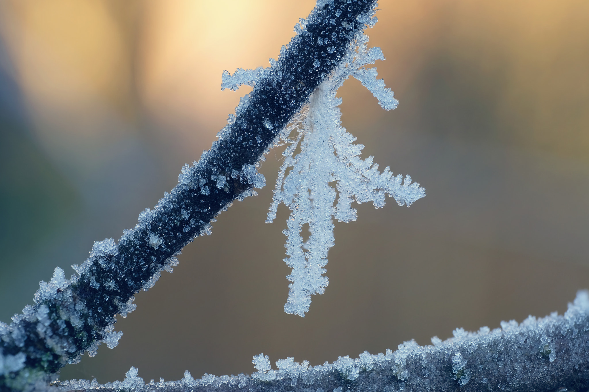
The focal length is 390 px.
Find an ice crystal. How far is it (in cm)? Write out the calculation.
Location: (325, 170)
Opposite edges: (297, 314), (363, 34)
Apparent size = sqrt((363 - 297)^2 + (314 - 34)^2) = 288 px
Real size ≈ 2.5 cm
Depth = focal length * real size / apparent size = 390 * 2.5 / 288 = 3.4 cm
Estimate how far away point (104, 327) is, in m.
0.03
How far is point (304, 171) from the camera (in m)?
0.03
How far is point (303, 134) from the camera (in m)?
0.03
